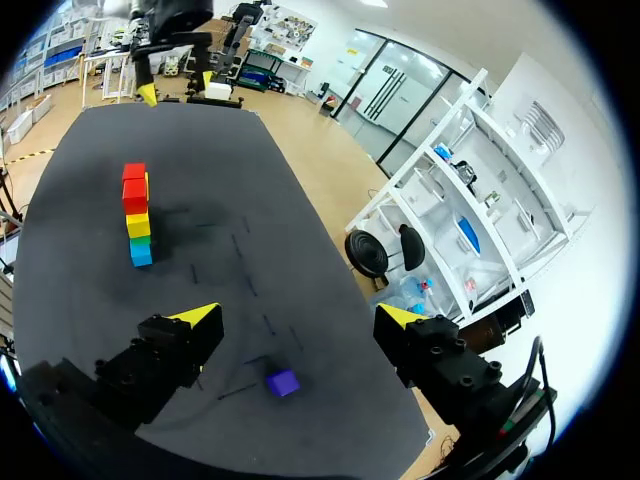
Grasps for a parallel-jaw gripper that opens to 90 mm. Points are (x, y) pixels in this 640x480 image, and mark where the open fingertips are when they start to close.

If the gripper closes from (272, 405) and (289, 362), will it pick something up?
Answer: Yes

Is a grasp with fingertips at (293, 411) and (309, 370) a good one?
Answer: No

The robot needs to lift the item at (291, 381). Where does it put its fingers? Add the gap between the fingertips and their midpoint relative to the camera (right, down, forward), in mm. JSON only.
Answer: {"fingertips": [[264, 398], [290, 366]], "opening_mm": 63, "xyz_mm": [-39, 202, 234]}

